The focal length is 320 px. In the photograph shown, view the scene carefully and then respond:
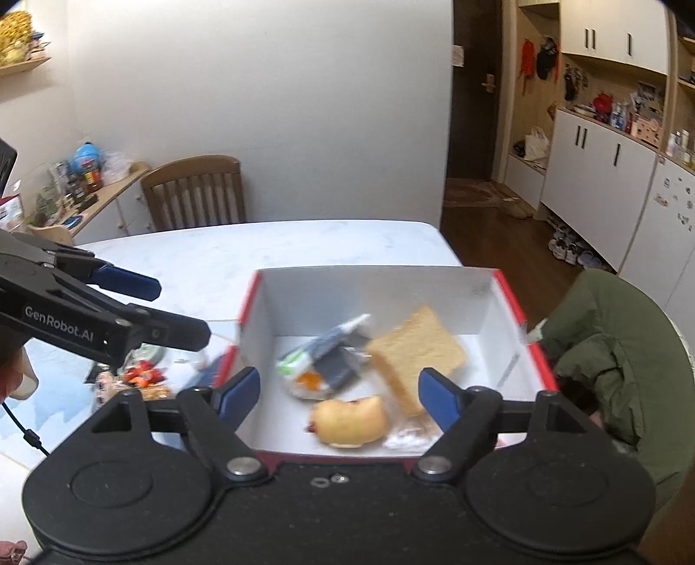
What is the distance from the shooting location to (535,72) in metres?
1.94

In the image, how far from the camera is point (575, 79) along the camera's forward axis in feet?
4.83

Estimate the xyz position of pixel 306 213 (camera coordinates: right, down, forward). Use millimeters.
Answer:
(-150, -363, 1357)

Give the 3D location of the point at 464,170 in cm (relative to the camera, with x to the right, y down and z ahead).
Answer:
(116.6, -121.0, 276.7)

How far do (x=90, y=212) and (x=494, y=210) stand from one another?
269.2 cm

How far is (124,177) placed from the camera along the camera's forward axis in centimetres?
105.2

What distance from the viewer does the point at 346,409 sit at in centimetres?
28.1

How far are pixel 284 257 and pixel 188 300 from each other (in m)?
0.18

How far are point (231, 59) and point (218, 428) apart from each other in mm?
1315

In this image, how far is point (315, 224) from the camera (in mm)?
651

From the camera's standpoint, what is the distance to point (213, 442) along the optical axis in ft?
0.21

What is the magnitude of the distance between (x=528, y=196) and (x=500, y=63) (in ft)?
4.17

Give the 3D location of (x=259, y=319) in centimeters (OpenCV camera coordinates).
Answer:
(-9.1, 2.4, 34.7)

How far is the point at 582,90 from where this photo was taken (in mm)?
1510

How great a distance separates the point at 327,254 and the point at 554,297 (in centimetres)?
161.2

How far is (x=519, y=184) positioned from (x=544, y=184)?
0.39 meters

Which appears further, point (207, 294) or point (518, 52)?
point (518, 52)

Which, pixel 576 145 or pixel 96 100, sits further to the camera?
pixel 576 145

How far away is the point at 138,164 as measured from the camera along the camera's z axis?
3.622ft

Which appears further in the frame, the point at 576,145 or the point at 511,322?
the point at 576,145

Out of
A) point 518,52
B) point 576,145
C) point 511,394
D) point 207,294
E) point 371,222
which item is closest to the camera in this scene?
point 511,394

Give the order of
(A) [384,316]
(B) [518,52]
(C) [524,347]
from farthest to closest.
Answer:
1. (B) [518,52]
2. (A) [384,316]
3. (C) [524,347]

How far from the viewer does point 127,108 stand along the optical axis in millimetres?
958
